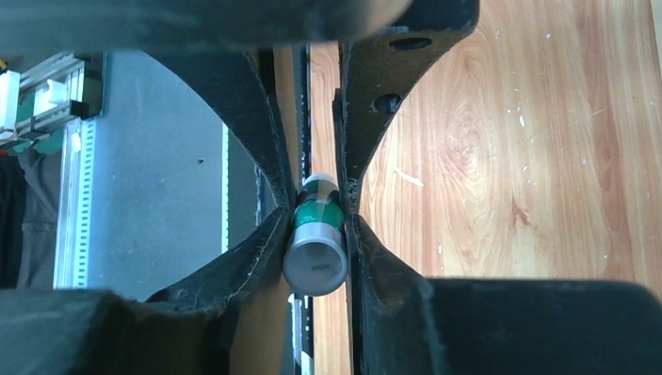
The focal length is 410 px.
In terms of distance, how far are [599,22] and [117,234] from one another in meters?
0.671

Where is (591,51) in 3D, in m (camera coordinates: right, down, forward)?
(0.196, -0.102, 0.296)

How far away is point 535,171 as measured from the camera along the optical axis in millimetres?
312

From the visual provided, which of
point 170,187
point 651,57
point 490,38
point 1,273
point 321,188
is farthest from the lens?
point 1,273

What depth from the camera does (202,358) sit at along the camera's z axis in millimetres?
56

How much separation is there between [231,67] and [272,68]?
0.016 meters

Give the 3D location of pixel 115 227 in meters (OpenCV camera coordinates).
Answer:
(-0.343, 0.063, 0.646)

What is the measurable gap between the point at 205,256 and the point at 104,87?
40.5 cm

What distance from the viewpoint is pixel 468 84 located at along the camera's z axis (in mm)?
347

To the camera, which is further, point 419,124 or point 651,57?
point 419,124

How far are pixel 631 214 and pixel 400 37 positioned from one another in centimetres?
29.0

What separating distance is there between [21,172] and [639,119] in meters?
1.177

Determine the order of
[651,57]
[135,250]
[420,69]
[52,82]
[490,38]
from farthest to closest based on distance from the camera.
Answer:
[52,82] > [135,250] > [490,38] > [651,57] > [420,69]

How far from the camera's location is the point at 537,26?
31.9 centimetres

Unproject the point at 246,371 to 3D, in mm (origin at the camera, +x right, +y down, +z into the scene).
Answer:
(-16, 35, 79)

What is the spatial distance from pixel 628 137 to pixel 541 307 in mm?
317

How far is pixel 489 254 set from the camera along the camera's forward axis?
0.327 m

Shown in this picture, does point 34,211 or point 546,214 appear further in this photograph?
point 34,211

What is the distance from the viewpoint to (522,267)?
0.312m

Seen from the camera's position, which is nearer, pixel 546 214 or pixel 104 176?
pixel 546 214

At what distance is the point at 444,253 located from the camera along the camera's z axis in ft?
1.142

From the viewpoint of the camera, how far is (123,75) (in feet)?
2.209

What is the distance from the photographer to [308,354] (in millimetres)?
419
